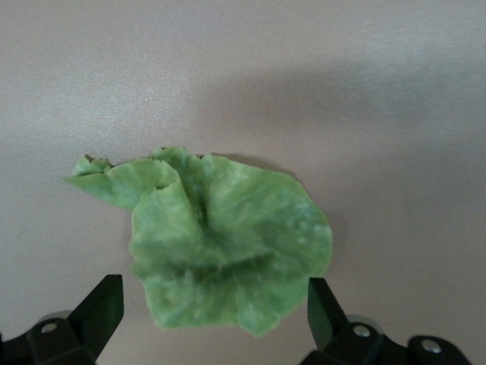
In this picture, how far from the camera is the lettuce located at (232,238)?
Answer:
The depth is 17.6 centimeters.
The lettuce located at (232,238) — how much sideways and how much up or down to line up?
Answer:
Approximately 0.8 centimeters right and 2.5 centimeters up.
